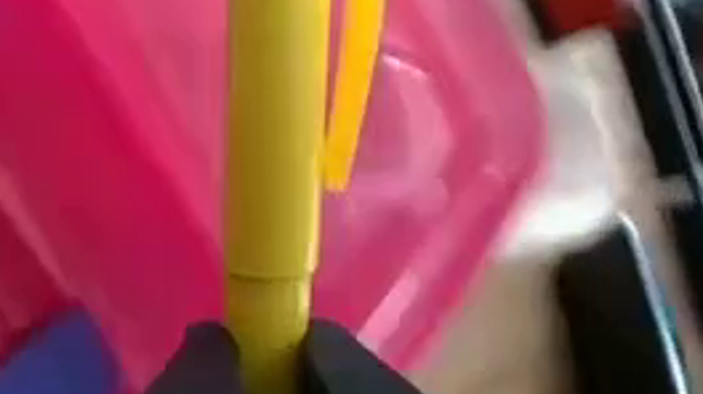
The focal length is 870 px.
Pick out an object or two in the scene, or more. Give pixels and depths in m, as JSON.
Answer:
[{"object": "yellow pen", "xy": [254, 131], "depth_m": 0.090}]

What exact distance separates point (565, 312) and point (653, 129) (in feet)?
0.79

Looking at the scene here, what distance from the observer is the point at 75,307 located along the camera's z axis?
0.17 metres

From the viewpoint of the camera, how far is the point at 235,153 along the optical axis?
91 mm

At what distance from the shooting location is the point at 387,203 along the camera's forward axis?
30.3 cm

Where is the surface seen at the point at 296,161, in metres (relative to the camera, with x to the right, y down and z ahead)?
(-0.006, -0.004, 0.091)

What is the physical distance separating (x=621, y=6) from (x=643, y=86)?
0.502 ft

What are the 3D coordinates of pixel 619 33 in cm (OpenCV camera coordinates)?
(17.0, -10.6, 60.3)

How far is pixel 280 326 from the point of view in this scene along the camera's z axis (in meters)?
0.09

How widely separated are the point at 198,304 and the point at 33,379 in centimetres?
5.3

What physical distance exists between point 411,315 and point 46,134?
143mm

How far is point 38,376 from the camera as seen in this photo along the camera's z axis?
161 millimetres

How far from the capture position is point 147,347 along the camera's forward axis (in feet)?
0.62

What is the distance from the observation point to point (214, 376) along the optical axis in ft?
0.28

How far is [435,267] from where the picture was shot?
1.006ft
